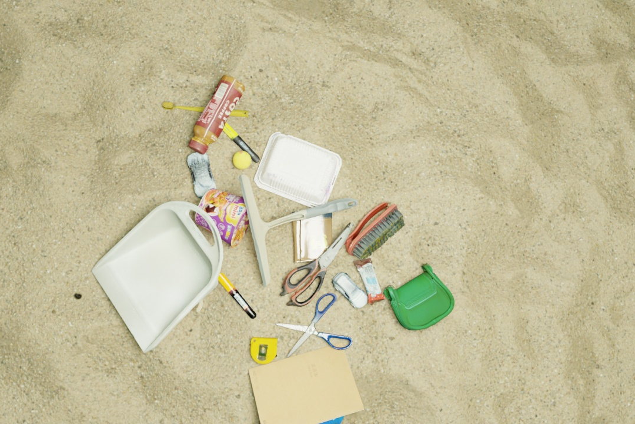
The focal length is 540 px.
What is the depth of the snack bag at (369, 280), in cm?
118.5
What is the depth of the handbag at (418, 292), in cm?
117.7
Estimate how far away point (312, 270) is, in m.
1.154
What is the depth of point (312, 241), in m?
1.171
